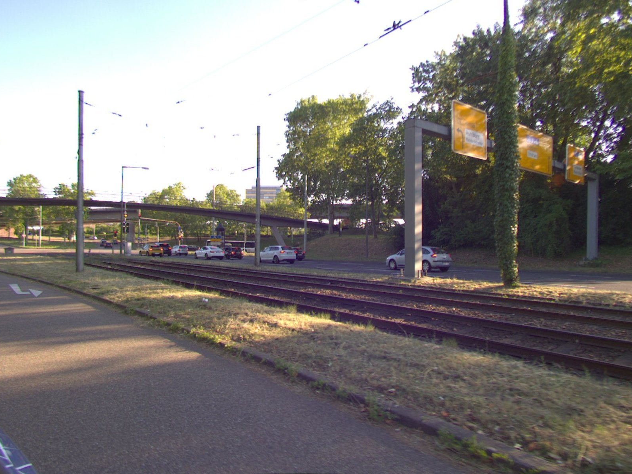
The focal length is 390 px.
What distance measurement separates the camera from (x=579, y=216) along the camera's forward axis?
29332mm

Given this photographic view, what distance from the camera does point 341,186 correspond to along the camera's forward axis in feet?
154

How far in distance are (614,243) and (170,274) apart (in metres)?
29.2

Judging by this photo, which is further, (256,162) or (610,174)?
(610,174)

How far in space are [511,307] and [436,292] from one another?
2268 mm

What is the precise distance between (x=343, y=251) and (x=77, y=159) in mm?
32042

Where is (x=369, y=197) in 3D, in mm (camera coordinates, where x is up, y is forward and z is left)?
(4325, 44119, -5997)

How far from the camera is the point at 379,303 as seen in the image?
10.2 m

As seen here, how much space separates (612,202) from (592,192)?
8.30ft

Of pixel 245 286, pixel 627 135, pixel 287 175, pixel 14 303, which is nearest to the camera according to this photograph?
pixel 14 303

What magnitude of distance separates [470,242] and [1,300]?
33.0m

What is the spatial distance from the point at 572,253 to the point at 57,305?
102 ft

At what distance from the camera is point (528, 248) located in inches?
1179

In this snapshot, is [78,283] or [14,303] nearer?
[14,303]

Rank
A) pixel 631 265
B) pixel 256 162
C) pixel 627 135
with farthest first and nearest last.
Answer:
pixel 627 135 → pixel 631 265 → pixel 256 162

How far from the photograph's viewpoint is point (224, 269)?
23.2 metres

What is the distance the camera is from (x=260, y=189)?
23.2m

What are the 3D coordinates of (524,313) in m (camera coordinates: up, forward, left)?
(-1.56, 8.43, -4.38)

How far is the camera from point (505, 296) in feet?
36.2

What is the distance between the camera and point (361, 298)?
11.0 m

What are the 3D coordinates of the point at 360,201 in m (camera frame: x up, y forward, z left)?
(3.89, 43.99, -4.87)

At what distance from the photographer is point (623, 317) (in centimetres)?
838
